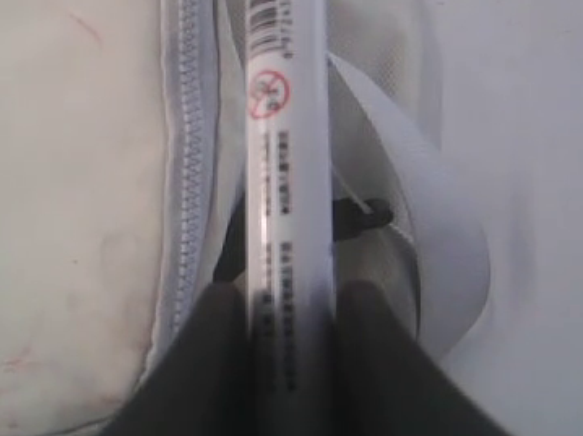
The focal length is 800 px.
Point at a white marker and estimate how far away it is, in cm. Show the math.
Position in the image: (291, 286)
Endpoints: (248, 153), (328, 152)
Span in pixels = √((328 − 248)² + (153 − 152)²) = 80 px
Real span ≈ 1.1 cm
Distance from the camera = focal length × real span / span in pixels = 800 × 1.1 / 80 = 11.0 cm
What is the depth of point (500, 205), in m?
0.347
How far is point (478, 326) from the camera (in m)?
0.324
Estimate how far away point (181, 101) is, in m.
0.273
